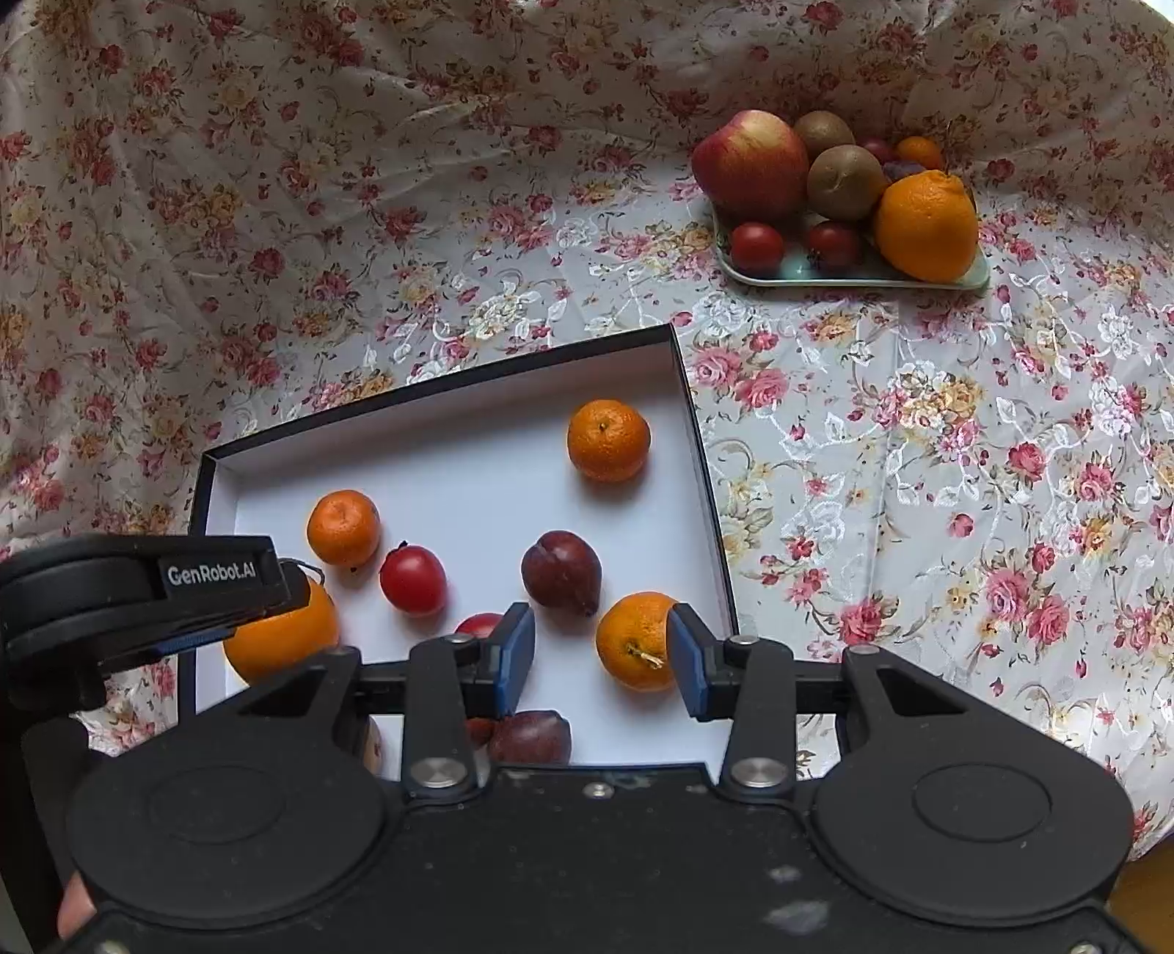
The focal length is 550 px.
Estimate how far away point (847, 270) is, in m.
0.29
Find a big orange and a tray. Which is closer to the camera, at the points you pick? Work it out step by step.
Big orange: at (629, 634), depth ≈ 21.1 cm
Tray: at (797, 273), depth ≈ 30.3 cm
Comparison: 21.1 < 30.3
Answer: big orange
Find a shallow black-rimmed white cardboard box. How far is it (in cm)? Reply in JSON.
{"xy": [467, 472], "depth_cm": 29.4}
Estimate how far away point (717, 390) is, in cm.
28.5
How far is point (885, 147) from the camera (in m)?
0.30
